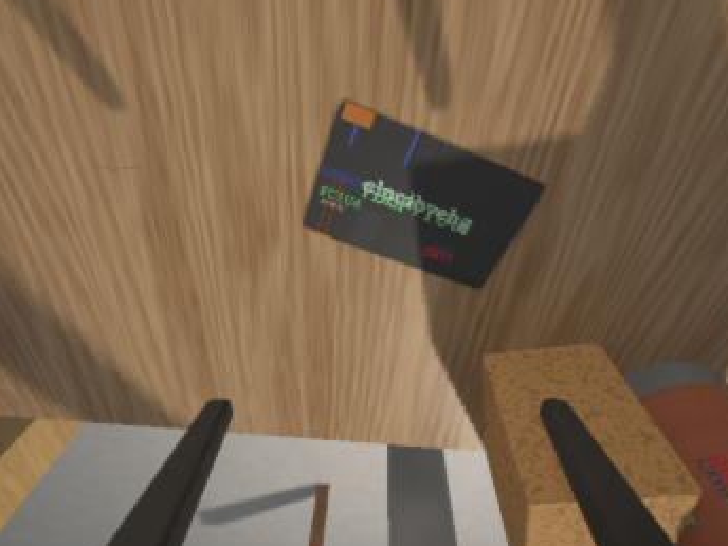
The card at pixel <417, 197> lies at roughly 0.151 metres from the camera.
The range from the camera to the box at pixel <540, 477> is 0.139 metres.
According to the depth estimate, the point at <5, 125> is 0.145 metres from the camera.
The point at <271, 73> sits 0.131 metres from the camera.
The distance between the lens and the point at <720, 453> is 0.153 metres.
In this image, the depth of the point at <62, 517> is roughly 2.016 metres.
